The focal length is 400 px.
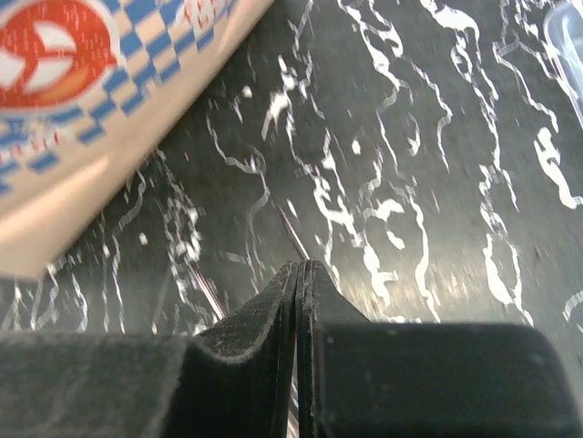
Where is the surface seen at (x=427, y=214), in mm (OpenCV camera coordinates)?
(86, -3, 243)

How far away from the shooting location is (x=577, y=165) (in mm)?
234

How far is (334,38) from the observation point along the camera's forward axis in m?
0.29

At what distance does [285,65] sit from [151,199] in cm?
13.5

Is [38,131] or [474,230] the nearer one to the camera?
[38,131]

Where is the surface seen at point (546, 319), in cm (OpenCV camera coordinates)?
(14.6, 5.8, 21.5)

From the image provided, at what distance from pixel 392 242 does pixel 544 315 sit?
0.316ft

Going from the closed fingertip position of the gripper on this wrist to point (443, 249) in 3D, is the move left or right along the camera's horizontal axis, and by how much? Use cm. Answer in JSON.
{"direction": "right", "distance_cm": 9.0}

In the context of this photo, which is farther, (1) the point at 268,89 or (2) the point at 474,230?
(1) the point at 268,89

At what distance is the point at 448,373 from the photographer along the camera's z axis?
0.03 meters

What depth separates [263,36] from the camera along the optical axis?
0.30 meters

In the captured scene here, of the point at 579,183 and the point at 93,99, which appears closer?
the point at 93,99

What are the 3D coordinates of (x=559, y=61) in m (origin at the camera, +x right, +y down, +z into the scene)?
(0.182, -0.107, 0.255)

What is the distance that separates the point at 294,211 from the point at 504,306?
0.457 feet

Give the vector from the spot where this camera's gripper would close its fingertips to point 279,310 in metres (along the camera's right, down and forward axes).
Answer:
(-0.006, 0.004, -0.052)

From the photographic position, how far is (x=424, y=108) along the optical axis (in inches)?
10.34

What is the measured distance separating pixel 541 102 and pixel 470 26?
0.248ft

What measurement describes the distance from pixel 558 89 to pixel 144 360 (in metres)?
0.30

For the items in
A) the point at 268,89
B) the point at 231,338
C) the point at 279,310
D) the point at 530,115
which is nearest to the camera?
the point at 231,338

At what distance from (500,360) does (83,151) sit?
23.4 cm

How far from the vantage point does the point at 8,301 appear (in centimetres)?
27.6

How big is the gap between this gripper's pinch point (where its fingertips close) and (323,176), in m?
0.12

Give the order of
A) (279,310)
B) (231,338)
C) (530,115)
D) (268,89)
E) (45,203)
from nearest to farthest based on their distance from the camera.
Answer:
(231,338) < (279,310) < (45,203) < (530,115) < (268,89)

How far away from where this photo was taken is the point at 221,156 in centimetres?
27.9

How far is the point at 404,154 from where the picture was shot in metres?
0.26

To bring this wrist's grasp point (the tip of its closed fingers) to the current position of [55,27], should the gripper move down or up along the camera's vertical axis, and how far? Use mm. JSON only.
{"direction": "up", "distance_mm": 96}

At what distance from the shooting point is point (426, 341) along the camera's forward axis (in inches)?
1.29
